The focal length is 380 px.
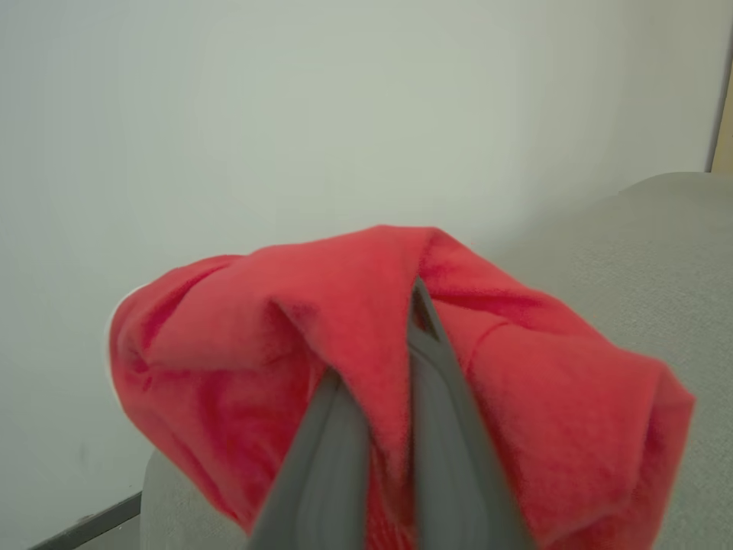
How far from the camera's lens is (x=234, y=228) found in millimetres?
619

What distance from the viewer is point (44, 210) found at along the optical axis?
0.510 metres

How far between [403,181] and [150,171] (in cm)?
40.1

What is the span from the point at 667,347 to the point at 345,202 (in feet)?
1.644

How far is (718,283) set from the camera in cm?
40.0

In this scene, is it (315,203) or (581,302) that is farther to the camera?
(315,203)

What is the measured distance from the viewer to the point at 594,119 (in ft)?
2.627

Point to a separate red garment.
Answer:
[252, 328]

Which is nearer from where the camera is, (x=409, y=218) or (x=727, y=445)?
(x=727, y=445)

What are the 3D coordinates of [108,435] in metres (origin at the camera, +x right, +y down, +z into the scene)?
(-0.463, 0.287, 0.653)

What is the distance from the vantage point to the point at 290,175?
2.038ft

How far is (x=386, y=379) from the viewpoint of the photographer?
0.073m

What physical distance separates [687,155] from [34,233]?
1388 millimetres

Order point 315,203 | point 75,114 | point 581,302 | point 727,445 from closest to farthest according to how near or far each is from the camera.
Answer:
point 727,445 → point 581,302 → point 75,114 → point 315,203

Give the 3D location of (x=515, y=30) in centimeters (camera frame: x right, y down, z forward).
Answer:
(25.6, -41.9, 66.4)

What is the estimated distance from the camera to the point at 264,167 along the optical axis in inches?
23.70

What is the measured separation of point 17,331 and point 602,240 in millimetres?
858

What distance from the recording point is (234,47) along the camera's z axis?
530 mm
